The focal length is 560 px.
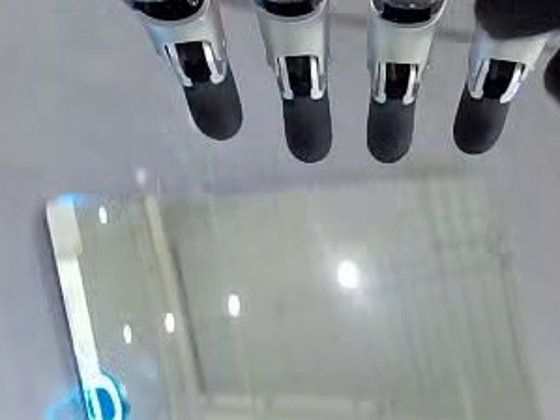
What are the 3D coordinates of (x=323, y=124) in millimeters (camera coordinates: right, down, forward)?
(14, -26, 178)

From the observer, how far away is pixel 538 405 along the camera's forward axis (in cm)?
74.5

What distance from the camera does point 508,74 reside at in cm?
15.7

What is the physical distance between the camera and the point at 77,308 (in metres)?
0.508

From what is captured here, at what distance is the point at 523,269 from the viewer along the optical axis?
2.633 feet

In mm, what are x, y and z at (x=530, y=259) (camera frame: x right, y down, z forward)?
(386, 76, 816)

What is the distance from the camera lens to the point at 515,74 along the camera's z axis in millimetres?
157

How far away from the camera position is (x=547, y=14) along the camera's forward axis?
0.068 m

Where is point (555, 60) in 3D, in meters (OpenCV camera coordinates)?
(0.040, -0.022, 0.077)

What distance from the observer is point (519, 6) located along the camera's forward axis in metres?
0.071

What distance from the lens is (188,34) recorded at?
14.2 centimetres

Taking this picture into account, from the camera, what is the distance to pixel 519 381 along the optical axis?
0.749m
